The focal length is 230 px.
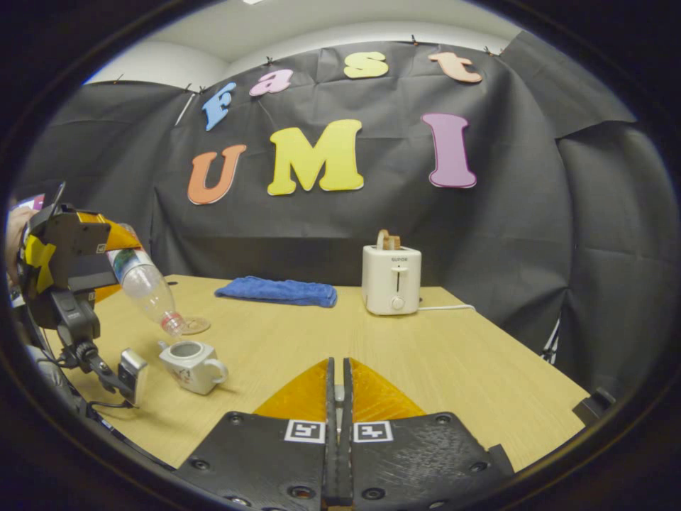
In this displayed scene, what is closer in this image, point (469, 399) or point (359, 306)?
point (469, 399)

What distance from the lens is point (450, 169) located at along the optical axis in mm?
593

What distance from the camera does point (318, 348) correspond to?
0.358 m

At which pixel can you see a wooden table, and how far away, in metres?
[454, 369], 0.259 metres

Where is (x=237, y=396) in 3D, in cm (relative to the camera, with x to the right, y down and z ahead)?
(-12.7, 19.4, 20.4)

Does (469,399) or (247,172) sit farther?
(247,172)

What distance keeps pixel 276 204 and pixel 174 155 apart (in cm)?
76.5

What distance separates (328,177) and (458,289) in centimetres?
61.7

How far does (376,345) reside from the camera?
36.3 cm

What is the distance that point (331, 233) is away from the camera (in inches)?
29.39

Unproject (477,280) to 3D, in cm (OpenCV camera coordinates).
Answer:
(44.9, 9.1, 63.5)

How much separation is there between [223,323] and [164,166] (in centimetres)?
108.0

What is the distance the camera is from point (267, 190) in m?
0.791

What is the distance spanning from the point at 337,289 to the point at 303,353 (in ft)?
1.401

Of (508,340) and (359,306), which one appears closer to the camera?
(508,340)

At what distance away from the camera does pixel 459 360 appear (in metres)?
0.282

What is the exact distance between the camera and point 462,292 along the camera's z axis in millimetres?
665

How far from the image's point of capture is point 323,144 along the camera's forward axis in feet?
2.377
